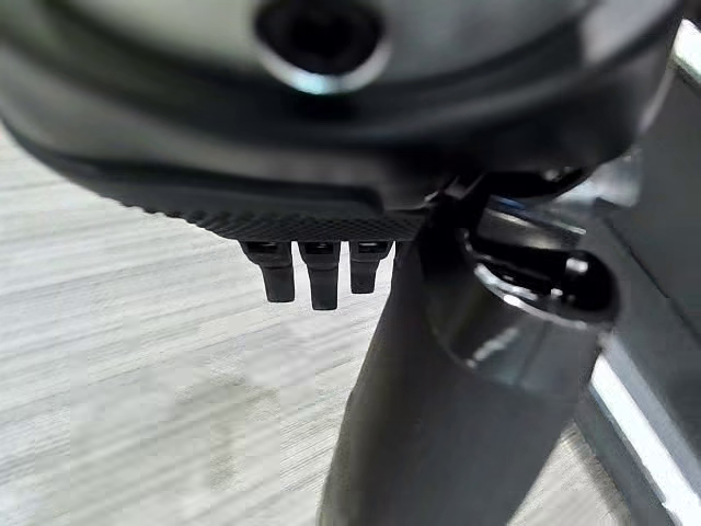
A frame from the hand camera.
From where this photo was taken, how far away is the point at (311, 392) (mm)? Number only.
620

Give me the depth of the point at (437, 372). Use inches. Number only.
2.5

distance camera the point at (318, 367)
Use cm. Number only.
64.4

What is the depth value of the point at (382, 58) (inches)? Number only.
1.8

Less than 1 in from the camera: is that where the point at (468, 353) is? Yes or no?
no

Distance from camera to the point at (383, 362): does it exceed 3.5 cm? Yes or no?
yes

